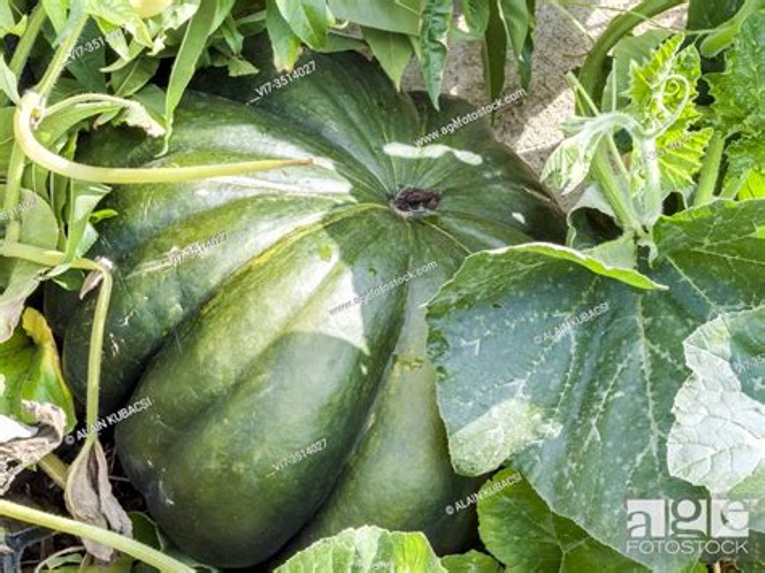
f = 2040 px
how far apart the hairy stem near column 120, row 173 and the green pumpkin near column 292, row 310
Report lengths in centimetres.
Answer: 14.4
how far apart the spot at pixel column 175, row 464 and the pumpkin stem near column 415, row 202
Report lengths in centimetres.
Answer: 24.4
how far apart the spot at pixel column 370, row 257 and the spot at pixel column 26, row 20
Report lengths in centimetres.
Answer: 28.1
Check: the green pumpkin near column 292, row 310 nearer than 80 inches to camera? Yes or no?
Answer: Yes.
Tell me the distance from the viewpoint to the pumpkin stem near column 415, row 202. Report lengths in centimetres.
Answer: 141.3
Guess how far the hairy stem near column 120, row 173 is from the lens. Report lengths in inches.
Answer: 51.5
